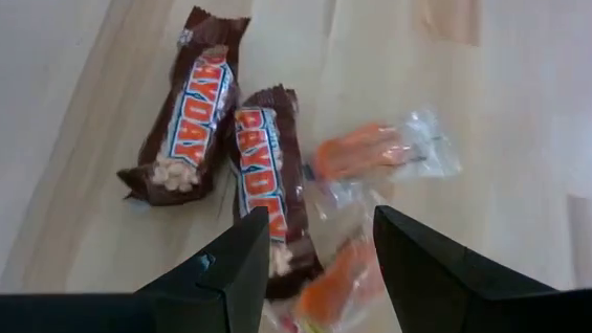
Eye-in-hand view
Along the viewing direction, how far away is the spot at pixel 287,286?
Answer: About 130 millimeters.
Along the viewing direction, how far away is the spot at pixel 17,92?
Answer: About 168 millimeters.
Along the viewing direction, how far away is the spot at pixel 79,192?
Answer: About 154 millimeters.
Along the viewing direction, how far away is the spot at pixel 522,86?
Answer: About 187 millimeters.
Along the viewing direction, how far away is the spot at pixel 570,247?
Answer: About 160 millimeters.
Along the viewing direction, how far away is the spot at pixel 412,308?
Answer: About 84 millimeters.
